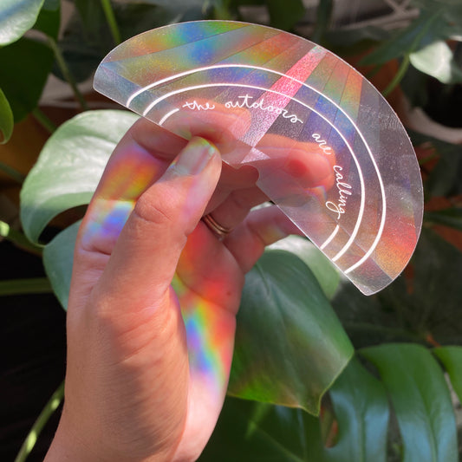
<question>Range to the spot at pixel (157, 88) in inches? Round it. Answer in a sentence.</question>
<answer>From the lens, the spot at pixel (157, 88) is about 10in away.</answer>
<question>Range to the green leaf at (286, 335) in inches? Round it. Answer in a sentence.</question>
<answer>From the lens, the green leaf at (286, 335) is about 13in away.</answer>
<question>Range to the plant stem at (67, 73) in inches? Round it. Answer in a sentence.</question>
<answer>From the lens, the plant stem at (67, 73) is about 19in away.</answer>
